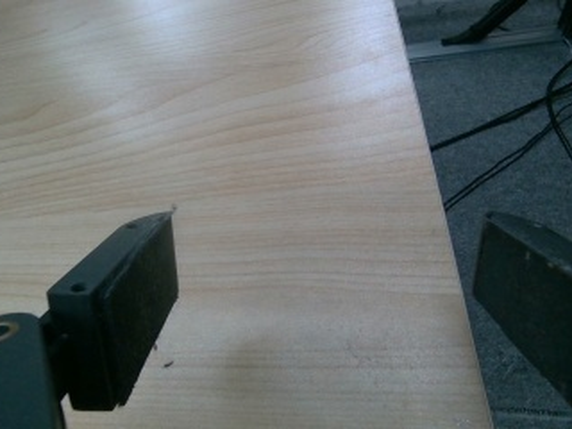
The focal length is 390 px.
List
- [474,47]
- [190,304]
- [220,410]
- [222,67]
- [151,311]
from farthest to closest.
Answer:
[474,47]
[222,67]
[190,304]
[220,410]
[151,311]

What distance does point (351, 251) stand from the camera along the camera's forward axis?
0.126m

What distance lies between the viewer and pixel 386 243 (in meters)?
0.125

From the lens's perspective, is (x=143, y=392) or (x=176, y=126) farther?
(x=176, y=126)

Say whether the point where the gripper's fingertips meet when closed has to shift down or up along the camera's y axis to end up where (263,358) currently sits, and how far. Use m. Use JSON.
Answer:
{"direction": "down", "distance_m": 0.033}

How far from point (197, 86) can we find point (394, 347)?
0.159m

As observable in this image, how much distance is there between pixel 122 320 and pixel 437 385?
7.8 cm

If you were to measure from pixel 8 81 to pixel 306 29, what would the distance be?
19.5 centimetres

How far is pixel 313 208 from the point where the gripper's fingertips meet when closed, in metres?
0.030

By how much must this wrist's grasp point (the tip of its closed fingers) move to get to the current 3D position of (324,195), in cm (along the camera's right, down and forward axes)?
(0.3, -1.5, 3.0)

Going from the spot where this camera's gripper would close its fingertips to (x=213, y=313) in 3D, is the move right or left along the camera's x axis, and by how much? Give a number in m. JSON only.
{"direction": "left", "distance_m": 0.034}

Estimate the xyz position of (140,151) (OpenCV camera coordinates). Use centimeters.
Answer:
(-6.7, -2.9, 18.0)

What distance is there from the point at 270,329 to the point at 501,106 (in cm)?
120.2

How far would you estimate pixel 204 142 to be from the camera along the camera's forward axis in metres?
0.174

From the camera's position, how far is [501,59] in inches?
47.42

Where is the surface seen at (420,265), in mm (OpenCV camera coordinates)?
(42, 16, 119)

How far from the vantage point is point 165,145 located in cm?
17.8

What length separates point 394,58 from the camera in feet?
0.595

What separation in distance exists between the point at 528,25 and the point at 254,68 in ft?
4.640

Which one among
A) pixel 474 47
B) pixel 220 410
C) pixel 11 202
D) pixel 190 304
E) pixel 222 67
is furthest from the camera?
pixel 474 47

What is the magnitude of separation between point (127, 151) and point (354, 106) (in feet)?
0.347

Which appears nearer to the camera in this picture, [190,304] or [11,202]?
[190,304]

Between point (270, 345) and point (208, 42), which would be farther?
point (208, 42)

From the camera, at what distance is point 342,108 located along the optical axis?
168 mm

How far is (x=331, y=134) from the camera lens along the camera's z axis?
0.160m

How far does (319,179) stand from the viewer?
147mm

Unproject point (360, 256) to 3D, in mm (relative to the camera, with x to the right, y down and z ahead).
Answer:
(24, 14, 125)
